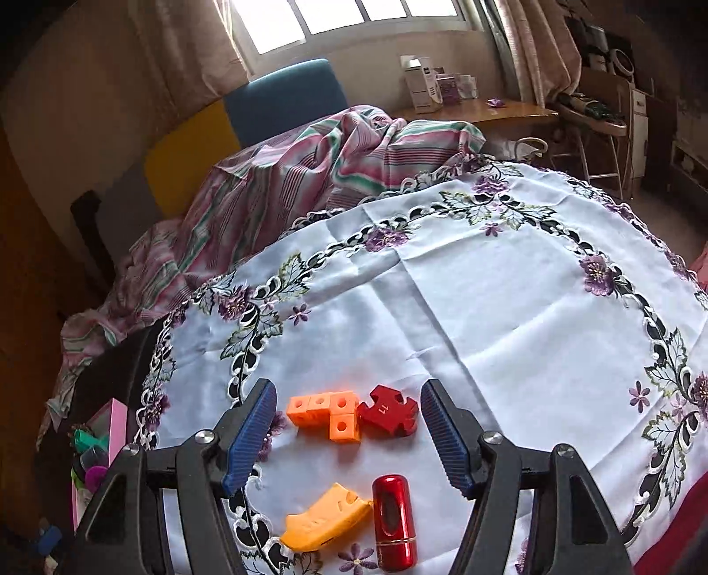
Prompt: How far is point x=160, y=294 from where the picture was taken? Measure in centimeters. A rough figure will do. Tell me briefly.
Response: The range from the camera to point x=160, y=294 is 56 centimetres.

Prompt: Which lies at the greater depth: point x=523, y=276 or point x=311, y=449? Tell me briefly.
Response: In this photo, of point x=523, y=276 and point x=311, y=449, the more distant one is point x=523, y=276.

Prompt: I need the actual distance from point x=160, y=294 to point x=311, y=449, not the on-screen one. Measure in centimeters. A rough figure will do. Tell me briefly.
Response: The distance of point x=160, y=294 from point x=311, y=449 is about 59 centimetres.

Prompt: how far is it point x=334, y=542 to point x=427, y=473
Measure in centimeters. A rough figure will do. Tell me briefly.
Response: The segment joining point x=334, y=542 and point x=427, y=473 has a length of 9 centimetres.

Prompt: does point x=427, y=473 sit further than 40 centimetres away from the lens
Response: no

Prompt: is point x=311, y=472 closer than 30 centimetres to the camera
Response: yes

